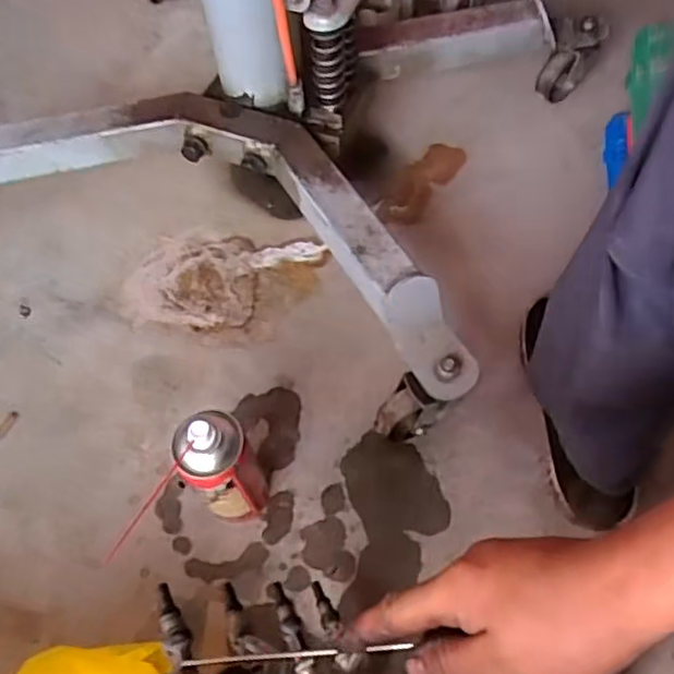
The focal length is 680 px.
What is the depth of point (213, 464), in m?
0.603
